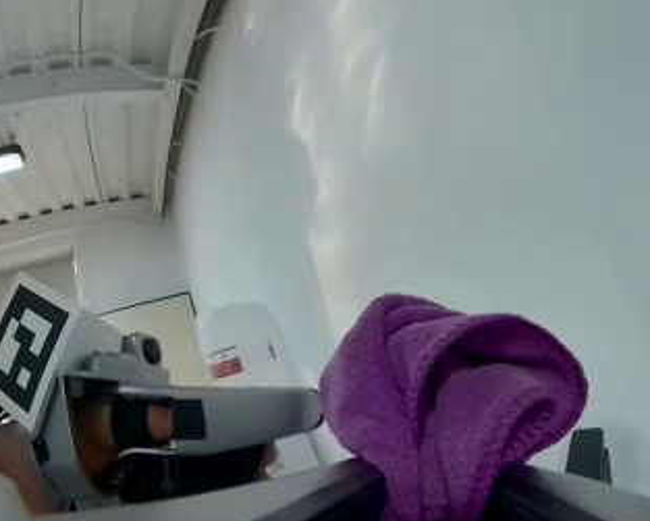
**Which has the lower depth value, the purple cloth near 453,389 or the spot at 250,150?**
The purple cloth near 453,389.

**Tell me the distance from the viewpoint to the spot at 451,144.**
46.7 cm.

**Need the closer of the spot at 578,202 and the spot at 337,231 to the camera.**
The spot at 578,202.

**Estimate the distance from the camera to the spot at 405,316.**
11.3 cm.

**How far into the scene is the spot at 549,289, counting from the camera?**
34.9 cm.

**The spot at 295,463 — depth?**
116.5 cm.

